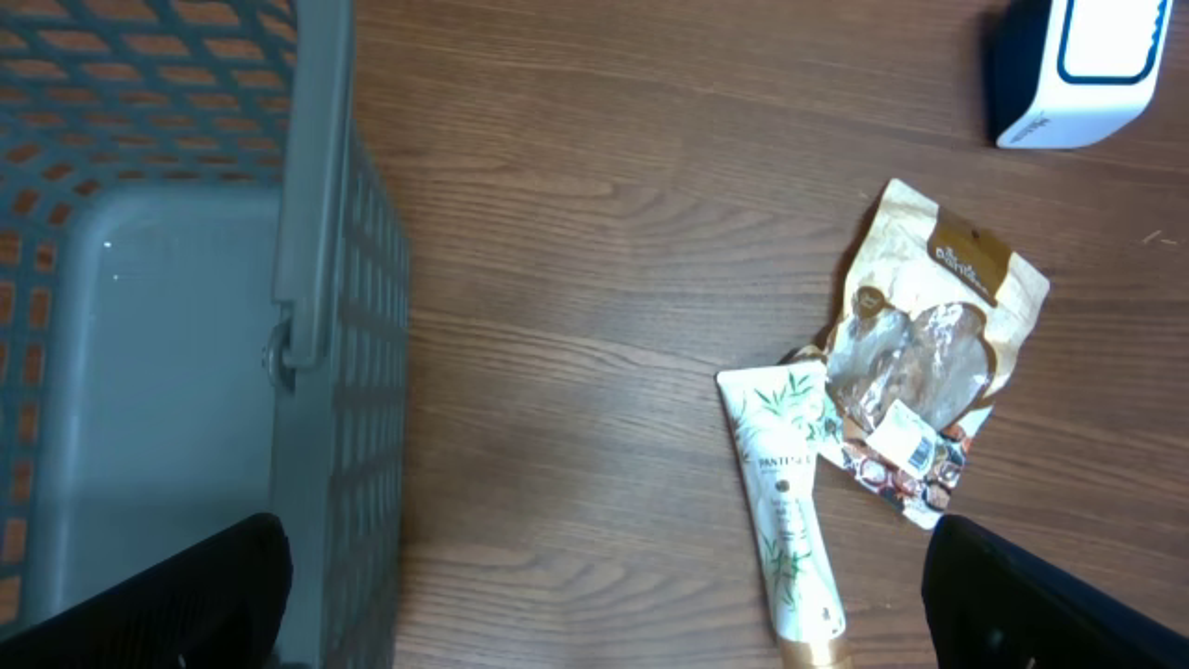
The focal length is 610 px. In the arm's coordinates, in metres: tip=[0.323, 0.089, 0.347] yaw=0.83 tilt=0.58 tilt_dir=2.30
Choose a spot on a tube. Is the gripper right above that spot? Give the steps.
Tube: pixel (783, 411)
Going straight down, the gripper lands at: (560, 438)
Offset right in the image ≈ 0.157 m
Offset up in the image ≈ 0.022 m
Image right, in the arm's axes = (cos(yaw), sin(yaw)) = (cos(0.83), sin(0.83)) = (0.675, 0.738)
Image up, in the arm's axes = (-sin(yaw), cos(yaw)) = (-0.738, 0.675)
Move = offset right × image right + offset up × image up = 0.157 × (0.675, 0.738) + 0.022 × (-0.738, 0.675) = (0.090, 0.131) m
Target = tip + move = (0.323, 0.089) + (0.090, 0.131) = (0.413, 0.220) m
Length of the move = √(0.090² + 0.131²) = 0.159 m
Lined up (within 0.02 m)? 0.159 ≥ 0.02, so no
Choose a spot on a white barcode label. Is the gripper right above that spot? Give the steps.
White barcode label: pixel (901, 437)
Going straight down, the gripper lands at: (560, 438)
Offset right in the image ≈ 0.246 m
Offset up in the image ≈ 0.004 m
Image right, in the arm's axes = (cos(yaw), sin(yaw)) = (cos(0.83), sin(0.83)) = (0.675, 0.738)
Image up, in the arm's axes = (-sin(yaw), cos(yaw)) = (-0.738, 0.675)
Move = offset right × image right + offset up × image up = 0.246 × (0.675, 0.738) + 0.004 × (-0.738, 0.675) = (0.163, 0.184) m
Target = tip + move = (0.323, 0.089) + (0.163, 0.184) = (0.486, 0.273) m
Length of the move = √(0.163² + 0.184²) = 0.246 m
Lined up (within 0.02 m)? 0.246 ≥ 0.02, so no
